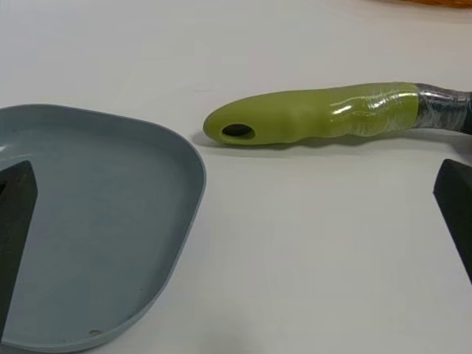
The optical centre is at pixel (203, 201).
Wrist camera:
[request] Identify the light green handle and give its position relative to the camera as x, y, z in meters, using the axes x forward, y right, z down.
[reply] [0.283, 0.090, -0.049]
